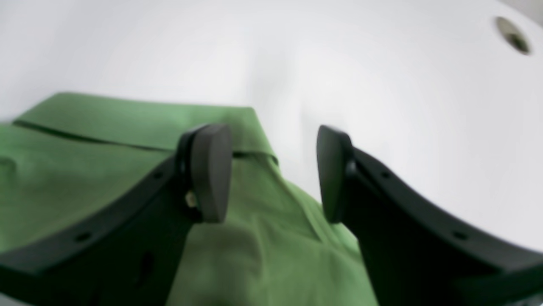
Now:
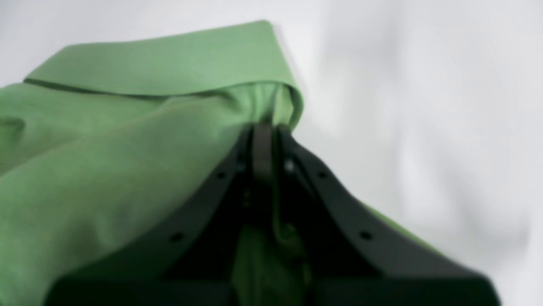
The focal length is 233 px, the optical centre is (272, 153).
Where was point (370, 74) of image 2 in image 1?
[306, 145]
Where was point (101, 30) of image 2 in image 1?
[78, 81]
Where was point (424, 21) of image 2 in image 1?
[336, 114]
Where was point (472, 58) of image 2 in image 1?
[362, 139]
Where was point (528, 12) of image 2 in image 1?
[389, 115]
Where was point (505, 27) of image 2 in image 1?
[378, 123]
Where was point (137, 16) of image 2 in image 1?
[119, 75]
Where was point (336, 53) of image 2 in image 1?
[284, 128]
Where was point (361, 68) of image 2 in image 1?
[300, 140]
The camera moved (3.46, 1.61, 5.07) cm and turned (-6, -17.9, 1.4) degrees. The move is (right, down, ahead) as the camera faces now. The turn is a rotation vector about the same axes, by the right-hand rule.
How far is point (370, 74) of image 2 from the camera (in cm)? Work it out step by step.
Match in image 1: (306, 145)
Lens distortion: small
Corrected for the turn = (306, 145) rotated by (6, 17.9, -1.4) degrees = (387, 116)
Parallax in y = 116 - 74 = 42 px
Pixels from centre = 116 - 153 = -37 px
Depth = (focal length · move down - pixels from centre · move ahead) / parallax = (233 · 1.61 - (-37) · 5.07) / 42 = (375.13 - (-187.59)) / 42 = 562.72 / 42 = 13.4 cm
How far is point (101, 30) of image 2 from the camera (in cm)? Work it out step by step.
Match in image 1: (78, 81)
Lens distortion: small
Corrected for the turn = (78, 81) rotated by (6, 17.9, -1.4) degrees = (173, 72)
Parallax in x = 173 - 101 = 72 px
Pixels from centre = 173 - 272 = -99 px
Depth = (focal length · move right - pixels from centre · move ahead) / parallax = (233 · 3.46 - (-99) · 5.07) / 72 = (806.18 - (-501.93)) / 72 = 1308.11 / 72 = 18.2 cm
